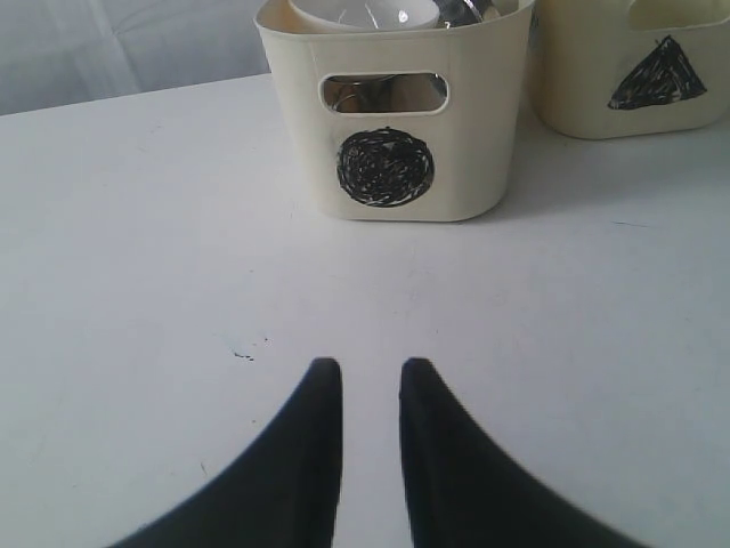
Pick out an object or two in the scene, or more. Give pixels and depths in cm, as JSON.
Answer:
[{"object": "bench", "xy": [137, 285], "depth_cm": 39.9}]

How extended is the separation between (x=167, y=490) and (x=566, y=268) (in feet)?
0.878

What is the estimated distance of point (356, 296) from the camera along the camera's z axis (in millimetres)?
368

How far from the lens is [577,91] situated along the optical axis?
0.458 meters

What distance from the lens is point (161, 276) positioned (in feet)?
1.330

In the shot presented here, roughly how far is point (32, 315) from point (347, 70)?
0.874ft

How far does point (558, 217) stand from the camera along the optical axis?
41.5cm

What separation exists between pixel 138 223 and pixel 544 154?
1.142ft

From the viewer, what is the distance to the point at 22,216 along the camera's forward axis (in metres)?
0.493

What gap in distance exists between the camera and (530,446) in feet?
0.881

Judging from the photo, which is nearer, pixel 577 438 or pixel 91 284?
pixel 577 438

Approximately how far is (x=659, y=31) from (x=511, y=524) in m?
0.449

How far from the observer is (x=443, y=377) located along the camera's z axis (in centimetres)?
30.7

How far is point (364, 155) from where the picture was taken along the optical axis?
0.383 meters

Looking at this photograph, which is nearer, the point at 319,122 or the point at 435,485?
the point at 435,485

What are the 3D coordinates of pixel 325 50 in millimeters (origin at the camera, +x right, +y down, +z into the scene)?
(-22, -116, 331)

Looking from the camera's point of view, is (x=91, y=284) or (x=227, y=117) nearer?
(x=91, y=284)

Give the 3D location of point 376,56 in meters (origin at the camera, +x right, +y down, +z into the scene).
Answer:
(0.008, -0.112, 0.329)
